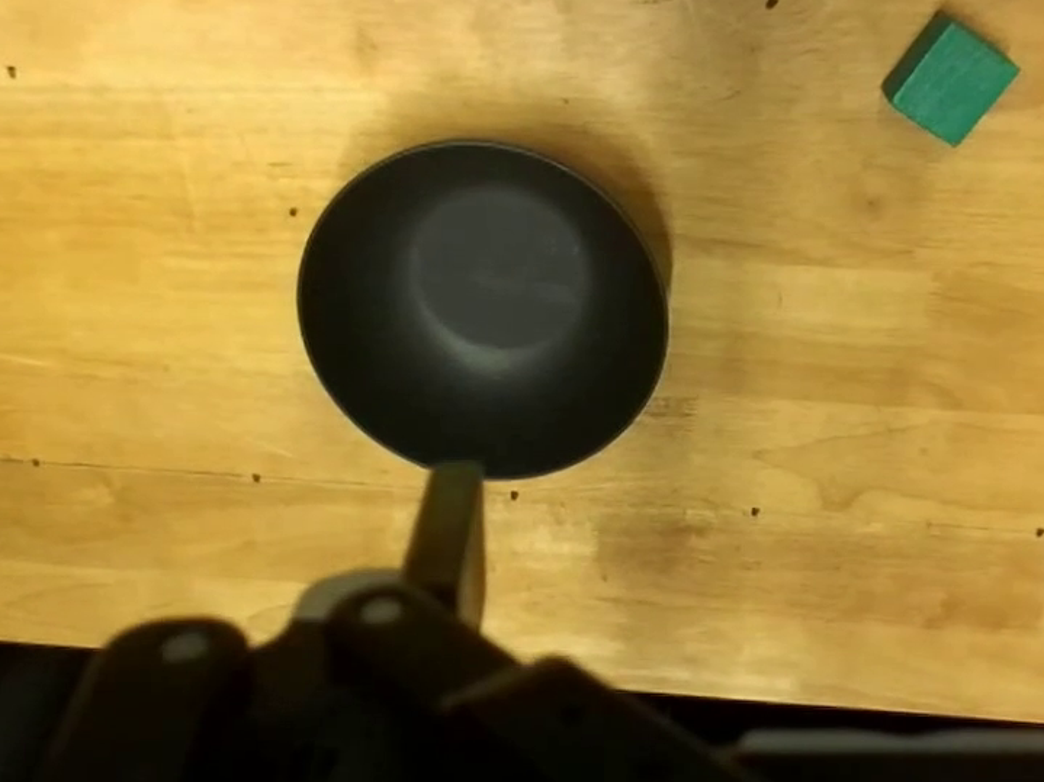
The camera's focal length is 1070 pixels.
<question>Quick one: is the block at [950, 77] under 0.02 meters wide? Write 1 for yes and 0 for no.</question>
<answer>0</answer>
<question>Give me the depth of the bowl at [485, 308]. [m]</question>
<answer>0.549</answer>
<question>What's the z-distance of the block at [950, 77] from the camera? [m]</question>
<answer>0.449</answer>
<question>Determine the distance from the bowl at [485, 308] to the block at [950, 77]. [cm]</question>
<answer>24.3</answer>
